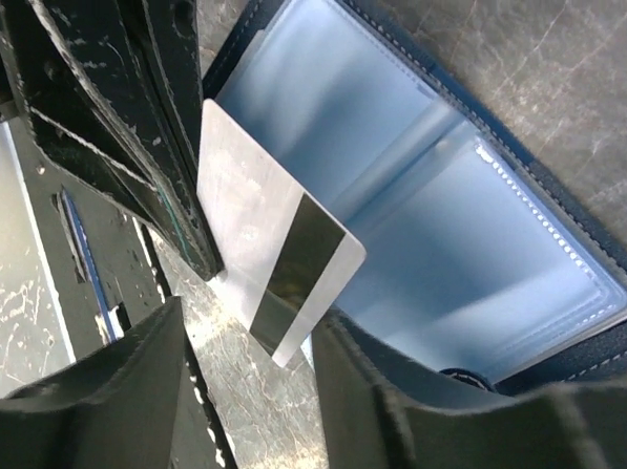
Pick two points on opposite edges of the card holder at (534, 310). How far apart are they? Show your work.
True span ≈ 18.9 cm
Edge pixels: (234, 30), (582, 378)
Span in the image = √((582 - 234)² + (378 - 30)²) = 492 px
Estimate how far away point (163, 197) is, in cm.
14.5
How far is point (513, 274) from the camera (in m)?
0.13
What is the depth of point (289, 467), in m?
0.20
